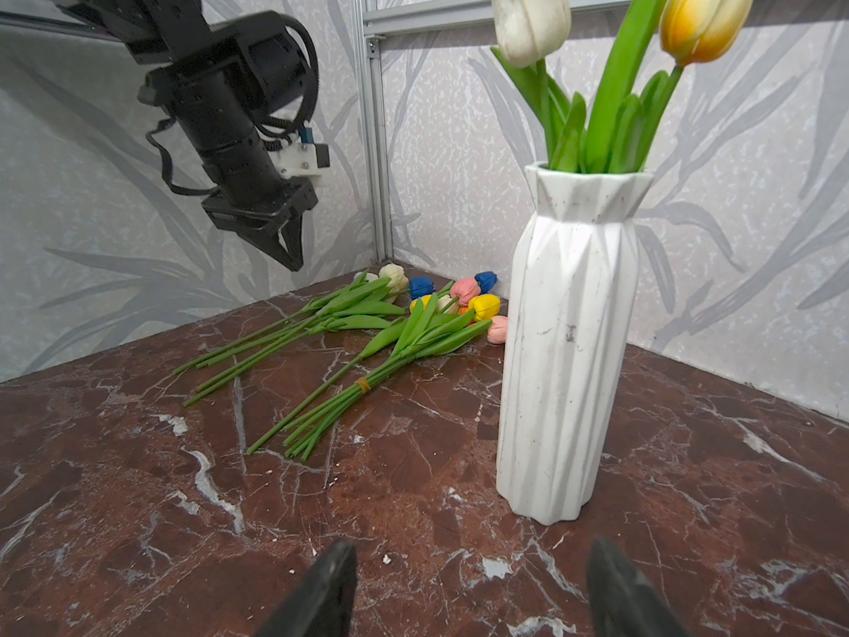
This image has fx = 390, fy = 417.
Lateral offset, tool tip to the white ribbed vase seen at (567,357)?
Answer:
I'd say 0.064 meters to the right.
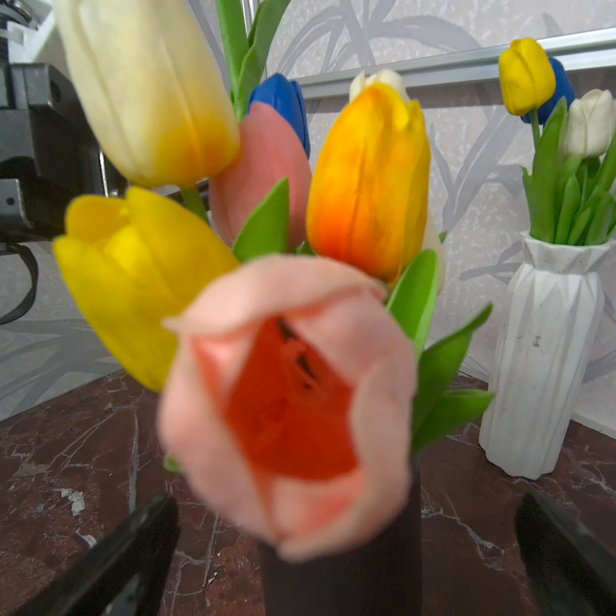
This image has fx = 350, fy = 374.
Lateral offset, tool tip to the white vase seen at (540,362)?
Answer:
I'd say 0.184 meters to the right.
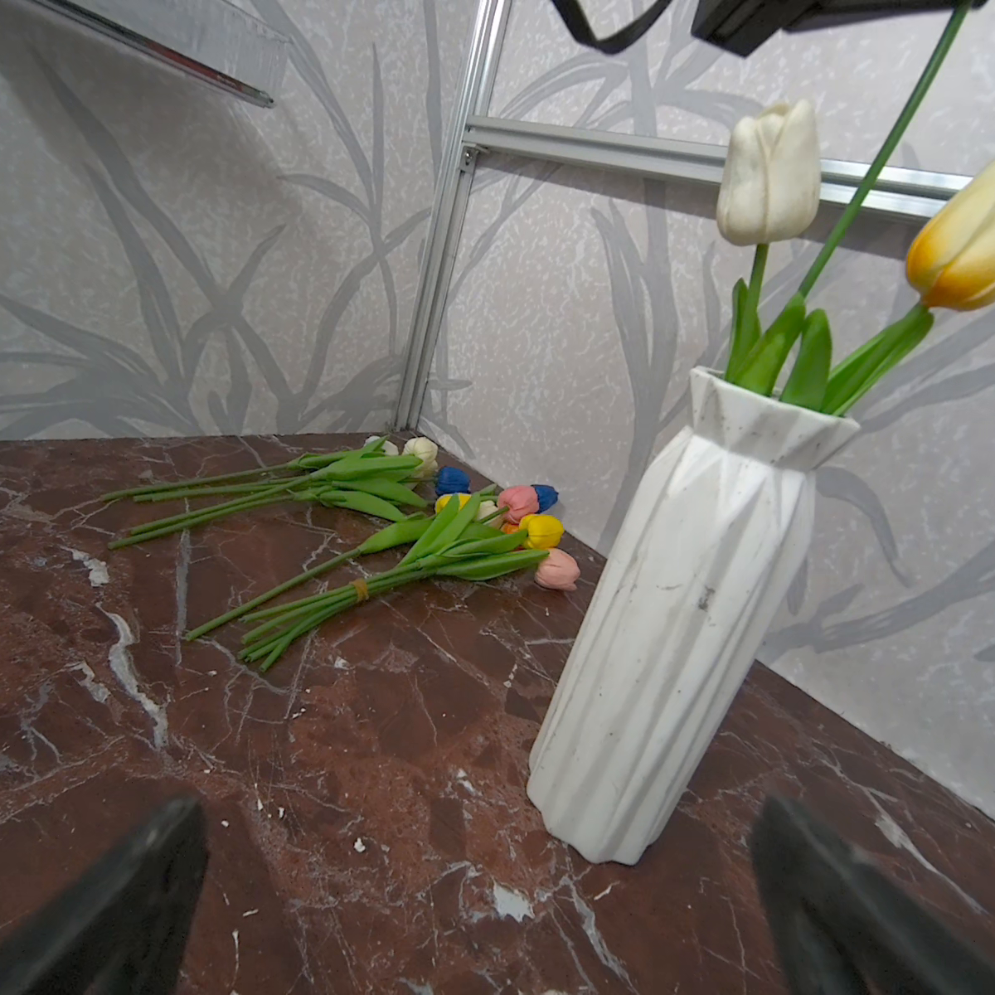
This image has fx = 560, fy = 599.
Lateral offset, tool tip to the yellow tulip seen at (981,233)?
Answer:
I'd say 0.179 meters to the right.
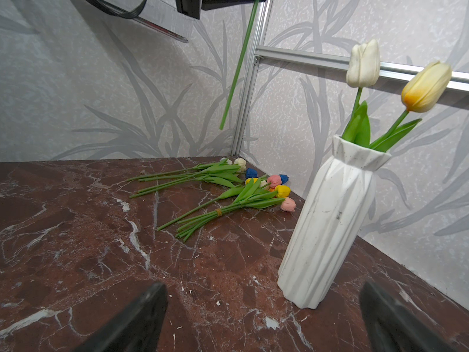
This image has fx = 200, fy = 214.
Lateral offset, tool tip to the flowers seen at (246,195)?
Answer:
I'd say 0.034 meters to the left.
